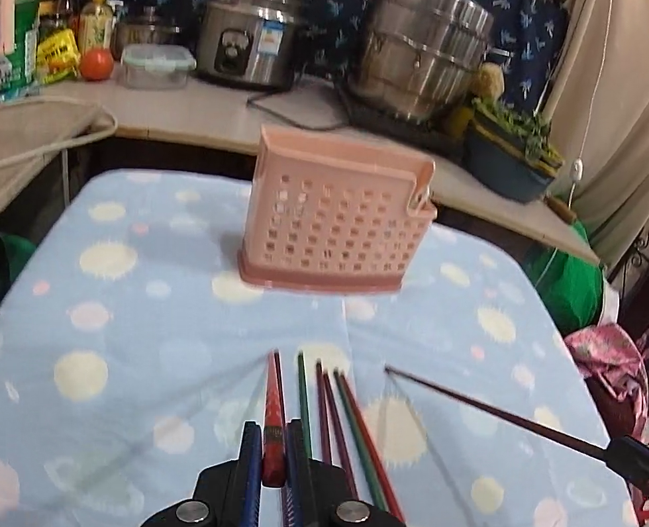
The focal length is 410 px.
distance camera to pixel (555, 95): 39.5 inches.
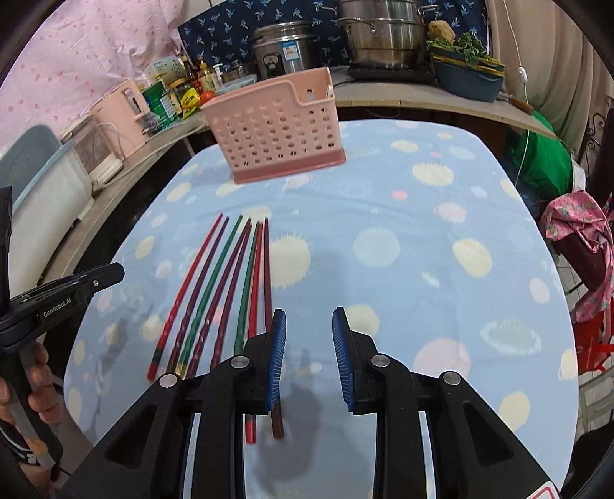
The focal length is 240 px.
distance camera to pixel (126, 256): 12.9 inches.
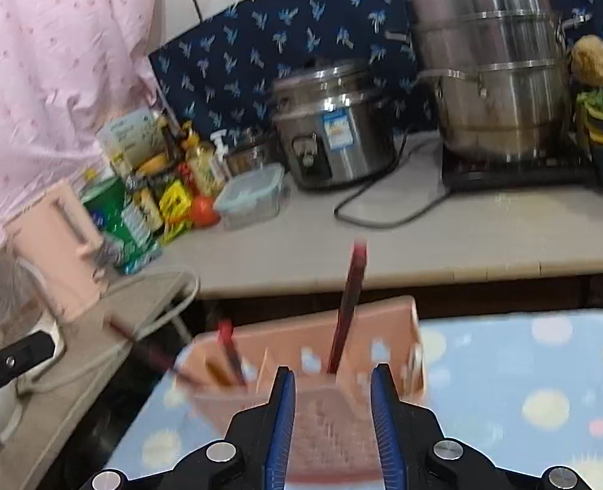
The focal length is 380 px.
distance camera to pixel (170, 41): 40.1 inches.
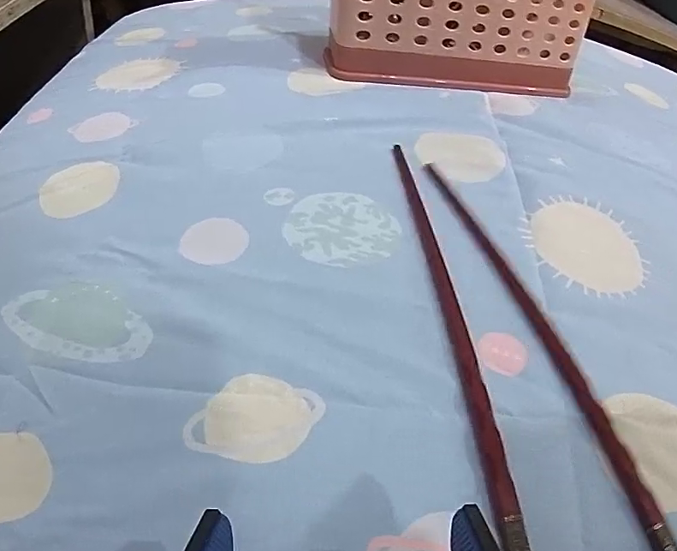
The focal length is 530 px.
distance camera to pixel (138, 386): 6.7 inches.
